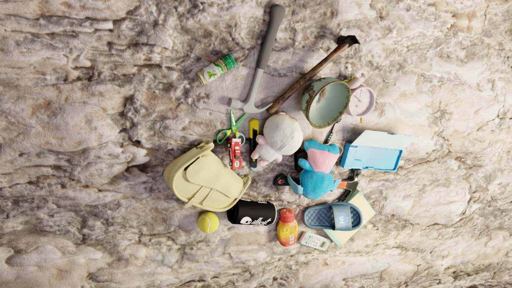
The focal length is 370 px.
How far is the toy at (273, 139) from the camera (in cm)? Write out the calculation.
Edge pixels: (293, 117), (260, 166)
True size ≈ 17.8 cm
Size in pixels = √((293 - 260)² + (166 - 117)²) = 59 px
Depth = focal length × true size / size in pixels = 370 × 17.8 / 59 = 111.6 cm
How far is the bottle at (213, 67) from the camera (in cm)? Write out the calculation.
Edge pixels: (198, 79), (233, 58)
True size ≈ 11.1 cm
Size in pixels = √((233 - 198)² + (79 - 58)²) = 41 px
Depth = focal length × true size / size in pixels = 370 × 11.1 / 41 = 100.2 cm
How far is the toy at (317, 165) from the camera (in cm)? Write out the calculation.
Edge pixels: (313, 139), (313, 199)
True size ≈ 19.4 cm
Size in pixels = 199 - 139 = 60 px
Depth = focal length × true size / size in pixels = 370 × 19.4 / 60 = 119.6 cm
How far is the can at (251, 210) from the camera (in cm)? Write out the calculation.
Edge pixels: (226, 211), (276, 214)
True size ≈ 16.1 cm
Size in pixels = √((276 - 226)² + (214 - 211)²) = 50 px
Depth = focal length × true size / size in pixels = 370 × 16.1 / 50 = 119.1 cm
